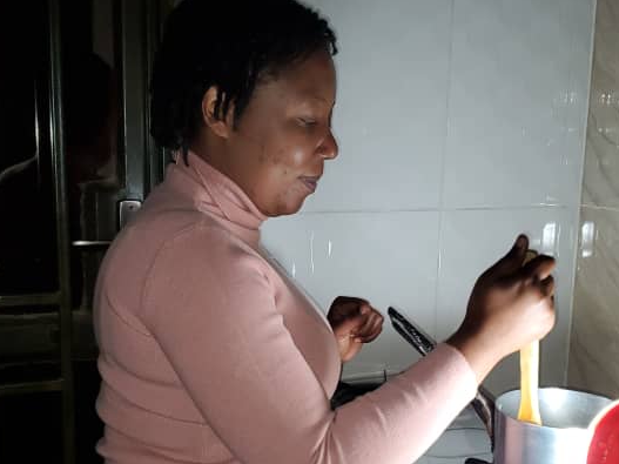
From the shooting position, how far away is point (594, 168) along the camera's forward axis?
1.67 metres

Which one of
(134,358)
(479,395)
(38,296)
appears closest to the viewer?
(134,358)

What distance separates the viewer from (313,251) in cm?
150

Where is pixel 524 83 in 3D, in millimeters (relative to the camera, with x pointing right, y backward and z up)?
(388, -1632, 265)

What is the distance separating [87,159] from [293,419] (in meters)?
0.81

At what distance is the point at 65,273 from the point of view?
4.73 ft

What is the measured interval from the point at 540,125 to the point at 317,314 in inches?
34.4

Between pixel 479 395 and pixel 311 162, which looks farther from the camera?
pixel 479 395

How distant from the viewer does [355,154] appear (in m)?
1.51

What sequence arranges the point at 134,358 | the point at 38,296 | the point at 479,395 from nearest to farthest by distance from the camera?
the point at 134,358 < the point at 479,395 < the point at 38,296

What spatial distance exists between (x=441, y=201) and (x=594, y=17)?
450mm

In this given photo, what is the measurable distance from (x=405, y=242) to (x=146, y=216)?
0.77m

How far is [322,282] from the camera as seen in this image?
151 cm

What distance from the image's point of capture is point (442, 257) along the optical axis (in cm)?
161

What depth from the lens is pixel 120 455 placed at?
3.08ft

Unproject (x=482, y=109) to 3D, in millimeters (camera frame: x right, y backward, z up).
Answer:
(307, -1605, 216)

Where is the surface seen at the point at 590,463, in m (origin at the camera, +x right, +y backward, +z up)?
(0.29, -0.90, -0.24)

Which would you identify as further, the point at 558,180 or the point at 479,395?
the point at 558,180

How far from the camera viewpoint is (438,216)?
1.59 metres

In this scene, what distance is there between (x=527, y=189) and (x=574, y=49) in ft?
0.87

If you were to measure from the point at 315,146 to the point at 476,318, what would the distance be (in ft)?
0.79

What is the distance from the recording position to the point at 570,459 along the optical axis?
94cm

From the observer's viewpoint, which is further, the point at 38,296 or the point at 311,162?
the point at 38,296
